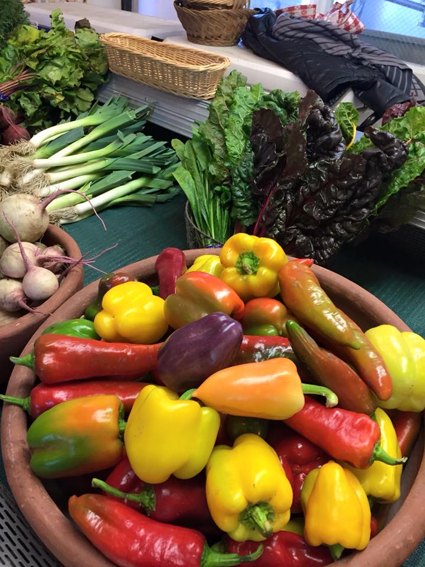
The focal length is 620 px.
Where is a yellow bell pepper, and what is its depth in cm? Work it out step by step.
Pixel: (247, 489)
Edges: (238, 437), (259, 540)
Size in the image = sqrt((259 - 238)**2 + (540 - 437)**2) = 105 px
Real size ~ 9.2 cm
Depth = focal length * real size / size in the image = 620 * 9.2 / 105 = 54.3 cm
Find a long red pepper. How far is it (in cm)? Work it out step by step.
Pixel: (87, 359)
Edges: (10, 359), (157, 358)
Size in the image = sqrt((157 - 10)**2 + (359 - 358)**2) = 147 px
Real size ~ 15.3 cm
Depth = focal length * real size / size in the image = 620 * 15.3 / 147 = 64.5 cm
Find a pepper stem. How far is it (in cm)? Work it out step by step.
Pixel: (134, 497)
Edges: (91, 483), (156, 502)
Size in the image = sqrt((156 - 91)**2 + (502 - 483)**2) = 68 px
Real size ~ 6.1 cm
Depth = focal length * real size / size in the image = 620 * 6.1 / 68 = 55.6 cm
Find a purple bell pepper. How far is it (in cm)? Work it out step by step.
Pixel: (198, 351)
Edges: (160, 380), (238, 322)
Size in the image = sqrt((238 - 160)**2 + (380 - 322)**2) = 97 px
Real size ~ 9.3 cm
Depth = focal length * real size / size in the image = 620 * 9.3 / 97 = 59.4 cm
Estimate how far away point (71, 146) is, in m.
1.43
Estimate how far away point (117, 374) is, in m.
0.66
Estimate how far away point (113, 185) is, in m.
1.42
